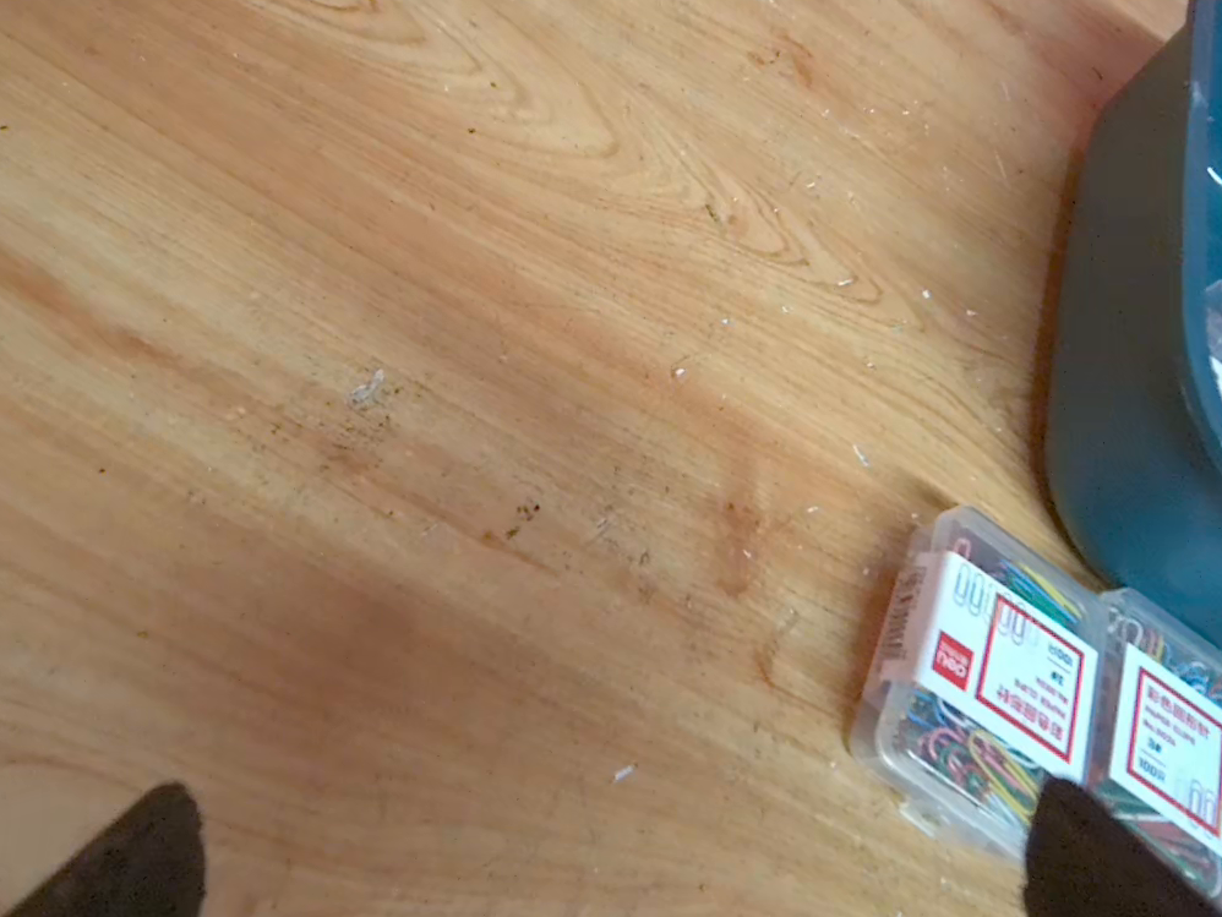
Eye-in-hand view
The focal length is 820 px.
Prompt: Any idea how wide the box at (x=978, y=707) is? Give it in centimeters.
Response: 5.4

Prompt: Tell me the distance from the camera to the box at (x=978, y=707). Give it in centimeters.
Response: 19.7

